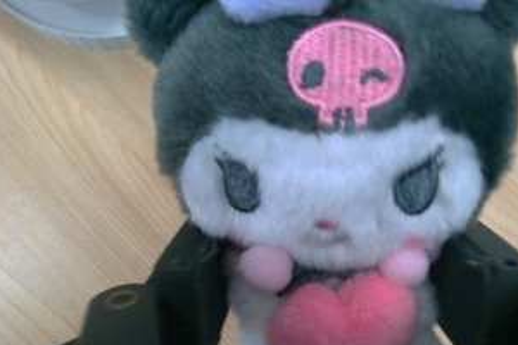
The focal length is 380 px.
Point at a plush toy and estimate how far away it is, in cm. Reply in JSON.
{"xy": [337, 102], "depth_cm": 6.5}
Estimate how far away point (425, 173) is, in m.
0.071
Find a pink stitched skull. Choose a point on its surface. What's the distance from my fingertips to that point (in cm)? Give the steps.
Where the fingertips would meet: at (322, 235), depth ≈ 11.2 cm
Pink stitched skull: at (346, 57), depth ≈ 6.4 cm
Forward = object depth - fingertip depth = 6.4 - 11.2 = -4.8 cm
Right of the fingertips ≈ 0.0 cm
Down from the fingertips ≈ -3.4 cm
Straight-line distance = sqrt(forward^2 + right^2 + down^2) = sqrt((-4.8)^2 + 0.0^2 + (-3.4)^2) = 5.9 cm
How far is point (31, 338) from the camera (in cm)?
22.1
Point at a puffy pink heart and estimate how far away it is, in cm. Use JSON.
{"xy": [341, 333], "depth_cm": 7.6}
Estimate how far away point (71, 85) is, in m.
0.227
